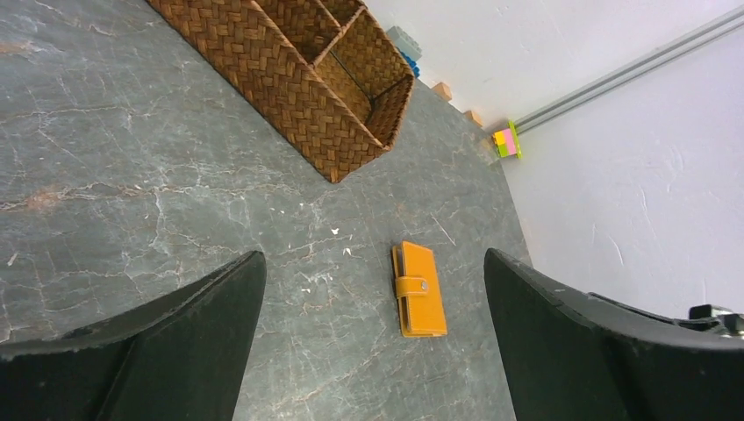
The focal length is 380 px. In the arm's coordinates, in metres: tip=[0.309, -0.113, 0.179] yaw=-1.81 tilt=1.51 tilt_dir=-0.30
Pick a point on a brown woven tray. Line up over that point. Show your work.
Brown woven tray: pixel (316, 96)
Going straight down, the gripper lands at: (185, 341)
Gap right in the image ≈ 0.029 m
Gap up in the image ≈ 0.207 m
Image right, in the arm's axes = (cos(yaw), sin(yaw)) = (cos(-1.81), sin(-1.81)) = (-0.237, -0.972)
Image up, in the arm's axes = (-sin(yaw), cos(yaw)) = (0.972, -0.237)
Move = gap right × image right + gap up × image up = 0.029 × (-0.237, -0.972) + 0.207 × (0.972, -0.237) = (0.194, -0.077) m
Target = tip + move = (0.309, -0.113) + (0.194, -0.077) = (0.503, -0.190) m
Length of the move = √(0.194² + (-0.077)²) = 0.209 m
Lined up before the move (within 0.02 m)? 0.209 ≥ 0.02, so no
